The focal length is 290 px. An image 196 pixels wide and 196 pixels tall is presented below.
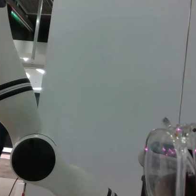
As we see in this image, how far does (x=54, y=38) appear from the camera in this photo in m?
0.801

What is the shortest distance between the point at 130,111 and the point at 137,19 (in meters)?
0.252

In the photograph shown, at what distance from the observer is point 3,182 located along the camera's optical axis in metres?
3.813

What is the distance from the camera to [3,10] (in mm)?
419

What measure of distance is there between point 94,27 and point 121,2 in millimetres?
102

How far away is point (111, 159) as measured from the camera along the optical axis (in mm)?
739

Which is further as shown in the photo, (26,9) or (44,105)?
(26,9)

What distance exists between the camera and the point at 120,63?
30.44 inches

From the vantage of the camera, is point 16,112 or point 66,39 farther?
point 66,39

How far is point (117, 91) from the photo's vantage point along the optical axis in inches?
30.04

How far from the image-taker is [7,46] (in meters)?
0.424

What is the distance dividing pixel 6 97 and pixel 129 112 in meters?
0.400

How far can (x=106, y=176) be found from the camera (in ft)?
2.409

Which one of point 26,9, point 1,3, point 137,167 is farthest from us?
point 26,9

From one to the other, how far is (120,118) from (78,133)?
117mm

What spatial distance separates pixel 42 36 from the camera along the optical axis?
3720mm

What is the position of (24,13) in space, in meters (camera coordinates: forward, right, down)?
(3.472, -0.880, -1.018)

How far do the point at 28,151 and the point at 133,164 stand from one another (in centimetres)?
38.9

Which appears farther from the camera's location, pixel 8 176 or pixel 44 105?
pixel 8 176

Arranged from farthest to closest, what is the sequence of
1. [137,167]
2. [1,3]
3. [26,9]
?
[26,9]
[137,167]
[1,3]

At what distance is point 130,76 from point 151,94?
73mm

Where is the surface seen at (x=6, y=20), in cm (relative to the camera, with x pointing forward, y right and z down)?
(42.7, -13.6, -11.4)

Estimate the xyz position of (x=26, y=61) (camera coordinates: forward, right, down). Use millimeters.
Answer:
(3414, -853, -437)
